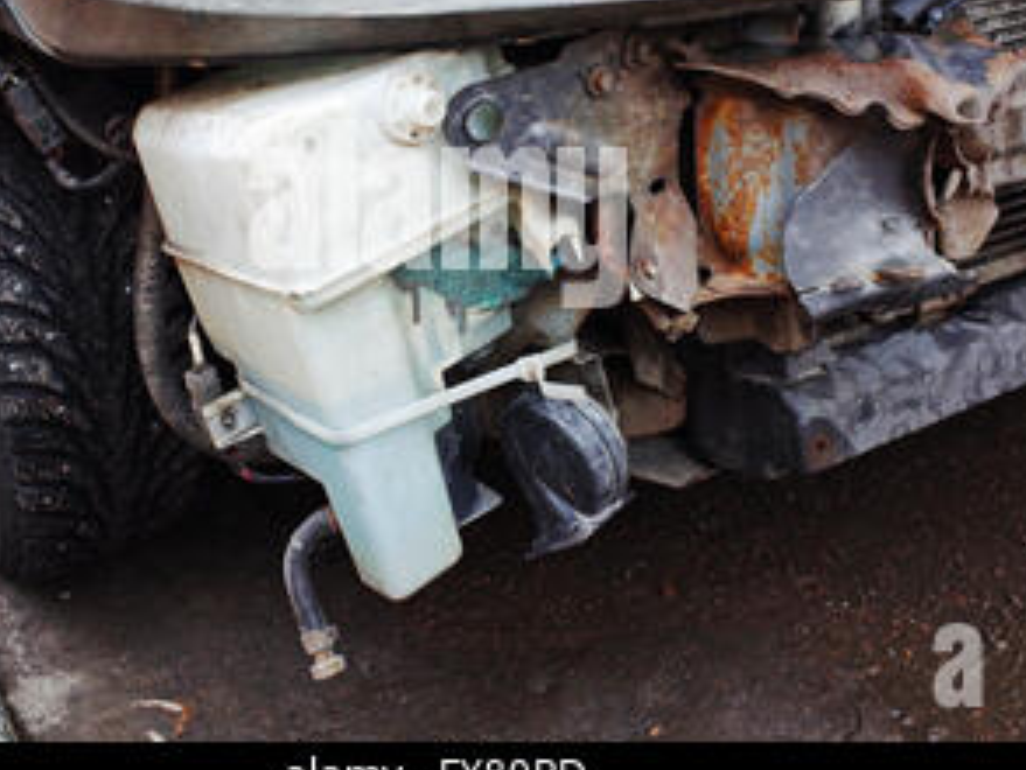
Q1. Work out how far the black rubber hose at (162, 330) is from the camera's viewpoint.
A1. 1.23 m, roughly.

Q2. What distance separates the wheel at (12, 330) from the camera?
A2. The camera is 1.25 m from the wheel at (12, 330).

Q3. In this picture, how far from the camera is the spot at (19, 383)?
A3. I'd estimate 1.26 m.

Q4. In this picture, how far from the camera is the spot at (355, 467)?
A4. 1.09 m or so.

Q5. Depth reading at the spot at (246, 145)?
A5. Around 1.01 m.

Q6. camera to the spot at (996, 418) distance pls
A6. Maybe 1.64 m.

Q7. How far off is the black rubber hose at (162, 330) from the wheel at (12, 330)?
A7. That's roughly 0.11 m.

